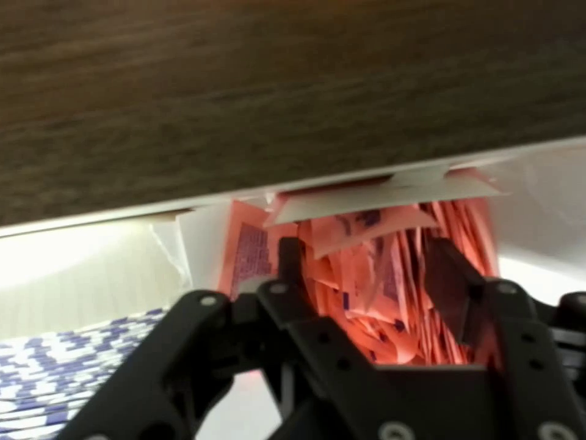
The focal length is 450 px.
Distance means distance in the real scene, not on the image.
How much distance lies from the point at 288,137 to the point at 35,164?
0.166 ft

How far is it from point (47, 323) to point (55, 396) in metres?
0.02

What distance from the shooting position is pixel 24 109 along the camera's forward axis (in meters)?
0.09

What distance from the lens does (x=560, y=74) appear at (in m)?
0.09

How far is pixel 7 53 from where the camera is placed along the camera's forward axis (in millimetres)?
88

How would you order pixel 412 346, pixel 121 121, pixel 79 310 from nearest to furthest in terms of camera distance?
pixel 121 121 < pixel 79 310 < pixel 412 346

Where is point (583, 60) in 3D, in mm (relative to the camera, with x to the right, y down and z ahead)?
(57, -32, 90)

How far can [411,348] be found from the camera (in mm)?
179

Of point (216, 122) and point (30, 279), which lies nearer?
point (216, 122)

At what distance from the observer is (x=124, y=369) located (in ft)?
0.30

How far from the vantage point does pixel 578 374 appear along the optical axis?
0.12 meters

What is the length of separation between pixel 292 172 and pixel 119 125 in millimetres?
35

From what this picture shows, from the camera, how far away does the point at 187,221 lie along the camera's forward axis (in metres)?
0.16

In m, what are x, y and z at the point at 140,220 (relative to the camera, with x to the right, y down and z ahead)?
(-0.057, 0.000, 0.166)

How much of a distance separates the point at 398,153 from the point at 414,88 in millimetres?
13

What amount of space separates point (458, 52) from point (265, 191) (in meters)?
0.05

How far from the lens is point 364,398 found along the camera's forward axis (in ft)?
0.25

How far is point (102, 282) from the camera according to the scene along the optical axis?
151 mm

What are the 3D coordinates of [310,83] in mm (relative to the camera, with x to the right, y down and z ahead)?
(3, -27, 88)

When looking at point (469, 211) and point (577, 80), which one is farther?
point (469, 211)

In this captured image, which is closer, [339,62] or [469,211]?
[339,62]

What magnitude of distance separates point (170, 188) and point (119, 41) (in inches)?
1.22

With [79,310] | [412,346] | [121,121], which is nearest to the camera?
[121,121]
